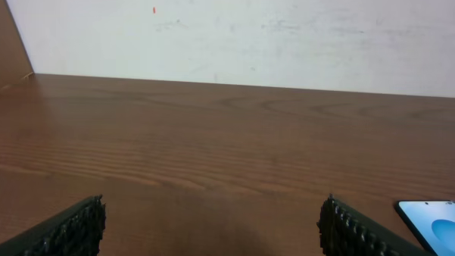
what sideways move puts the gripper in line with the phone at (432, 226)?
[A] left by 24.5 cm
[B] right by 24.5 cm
[B]
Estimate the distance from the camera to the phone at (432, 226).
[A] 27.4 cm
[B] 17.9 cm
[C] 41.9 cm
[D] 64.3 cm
[A]
